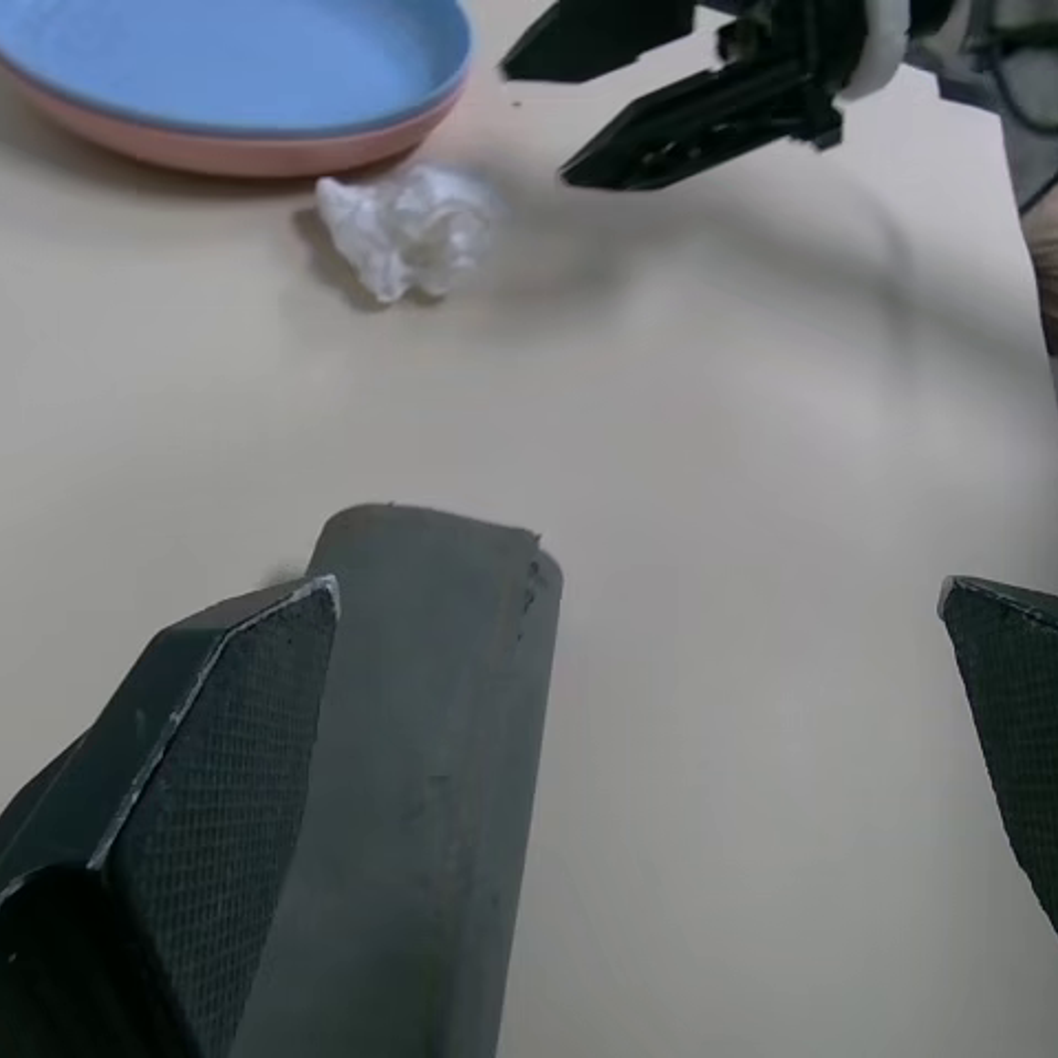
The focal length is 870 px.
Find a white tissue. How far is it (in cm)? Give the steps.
Pixel: (415, 230)
Edges: (403, 171), (422, 290)
Span in pixels = √((422 - 403)² + (290 - 171)²) = 121 px
Actual span ≈ 4.1 cm
Distance from the camera = focal length · actual span / span in pixels = 870 · 4.1 / 121 = 29.5 cm
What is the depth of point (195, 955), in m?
0.07
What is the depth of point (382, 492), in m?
0.25
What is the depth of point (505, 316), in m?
0.31
